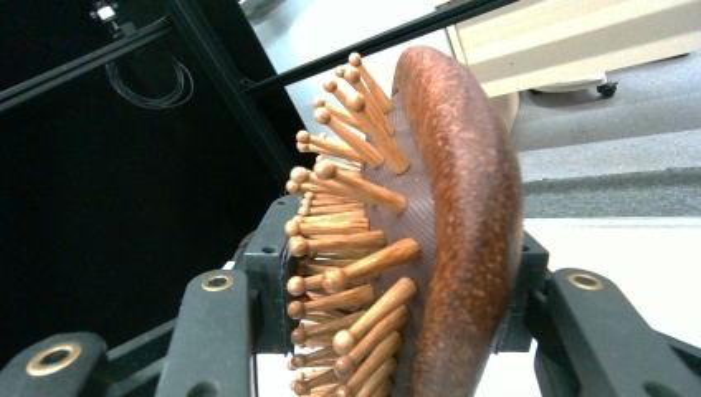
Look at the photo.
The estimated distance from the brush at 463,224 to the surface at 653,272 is 11.9 in.
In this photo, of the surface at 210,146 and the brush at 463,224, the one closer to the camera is the brush at 463,224.
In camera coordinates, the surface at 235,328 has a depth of 2.4 in.
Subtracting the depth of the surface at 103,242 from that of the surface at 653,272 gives -34.2 in.
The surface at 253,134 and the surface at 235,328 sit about 55.7 in from each other.
